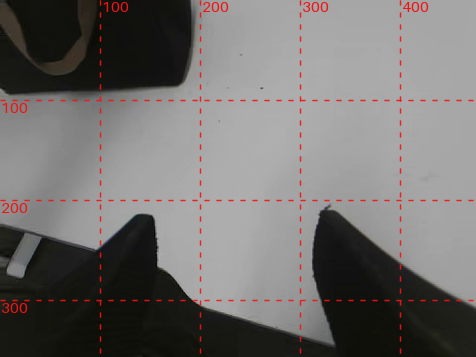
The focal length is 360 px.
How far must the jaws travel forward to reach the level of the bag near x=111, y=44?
~34.2 cm
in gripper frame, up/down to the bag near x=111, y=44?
Up: 2.5 cm
